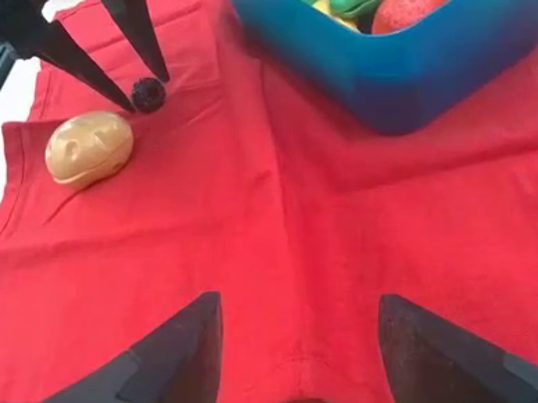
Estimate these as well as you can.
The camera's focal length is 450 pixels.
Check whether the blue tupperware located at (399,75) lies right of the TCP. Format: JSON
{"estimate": true}

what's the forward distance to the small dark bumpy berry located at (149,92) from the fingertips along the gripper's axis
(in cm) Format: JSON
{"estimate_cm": 23.3}

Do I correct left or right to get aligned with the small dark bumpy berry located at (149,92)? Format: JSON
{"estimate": "left"}

